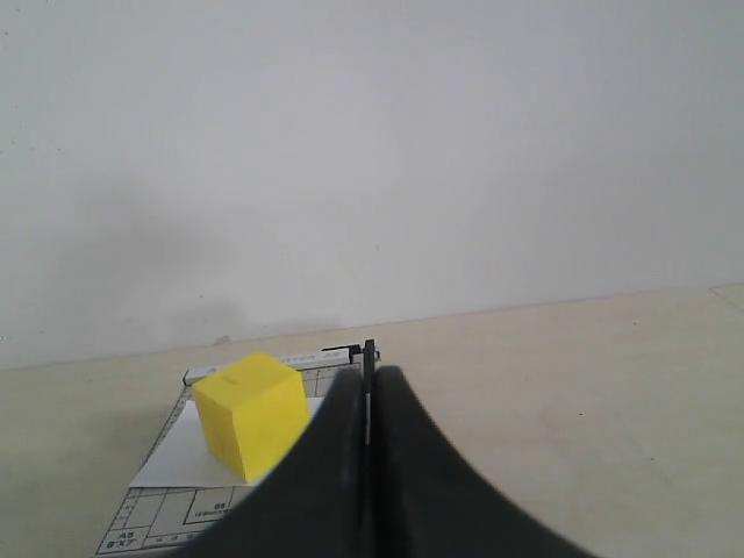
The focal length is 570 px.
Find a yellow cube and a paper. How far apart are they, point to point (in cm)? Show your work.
Yellow cube: at (254, 413), depth: about 41.3 cm
Paper: at (181, 462), depth: about 45.2 cm
Gap in the image plane: about 8.0 cm
Depth gap = 45.2 - 41.3 = 3.9 cm
Total distance = sqrt(gap in the image plane^2 + depth gap^2) = sqrt(8.0^2 + 3.9^2) = 8.9 cm
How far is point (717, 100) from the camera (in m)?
0.63
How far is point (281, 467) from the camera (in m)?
0.08
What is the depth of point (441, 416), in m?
0.52
